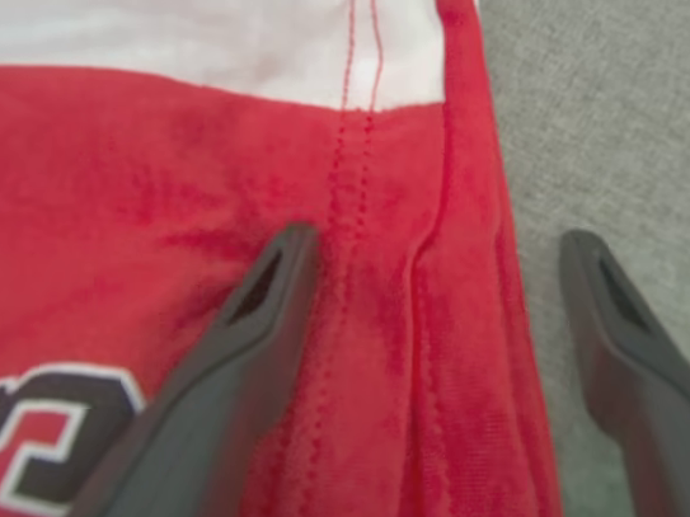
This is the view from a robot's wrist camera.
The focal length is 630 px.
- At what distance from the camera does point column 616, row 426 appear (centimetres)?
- Somewhere near 7.8 centimetres.
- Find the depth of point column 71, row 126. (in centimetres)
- It's roughly 10.6 centimetres from the lens.
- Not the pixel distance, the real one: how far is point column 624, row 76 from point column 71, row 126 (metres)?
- Just about 0.100 metres.
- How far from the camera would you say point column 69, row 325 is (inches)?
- Around 3.6 inches.
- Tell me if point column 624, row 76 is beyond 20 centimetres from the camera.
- no
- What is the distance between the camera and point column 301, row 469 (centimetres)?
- It's about 8.8 centimetres away.
